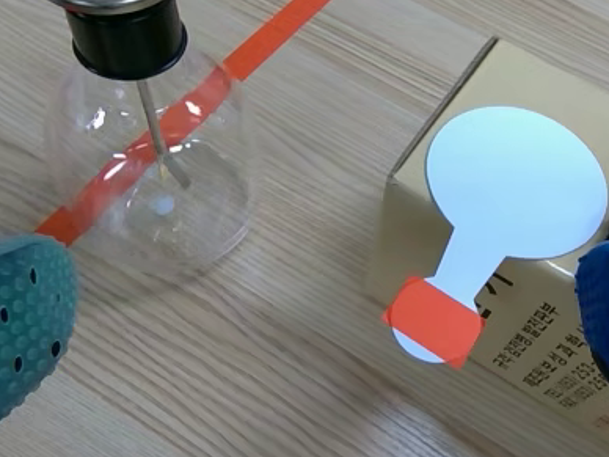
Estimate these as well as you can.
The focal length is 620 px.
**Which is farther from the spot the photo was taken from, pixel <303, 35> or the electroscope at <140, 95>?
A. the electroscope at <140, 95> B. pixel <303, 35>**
B. pixel <303, 35>

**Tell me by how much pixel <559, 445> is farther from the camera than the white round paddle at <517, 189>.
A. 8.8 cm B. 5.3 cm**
B. 5.3 cm

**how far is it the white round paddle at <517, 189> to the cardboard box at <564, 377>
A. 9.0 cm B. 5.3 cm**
A. 9.0 cm

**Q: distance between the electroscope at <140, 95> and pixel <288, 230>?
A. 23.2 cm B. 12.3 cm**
B. 12.3 cm

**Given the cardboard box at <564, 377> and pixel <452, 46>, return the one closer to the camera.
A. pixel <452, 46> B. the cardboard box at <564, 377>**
B. the cardboard box at <564, 377>

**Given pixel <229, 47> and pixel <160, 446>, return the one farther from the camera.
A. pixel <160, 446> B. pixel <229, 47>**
B. pixel <229, 47>

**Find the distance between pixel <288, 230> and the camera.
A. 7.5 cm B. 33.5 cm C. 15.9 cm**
B. 33.5 cm

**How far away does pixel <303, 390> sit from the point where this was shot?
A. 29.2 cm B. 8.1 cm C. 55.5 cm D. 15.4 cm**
A. 29.2 cm

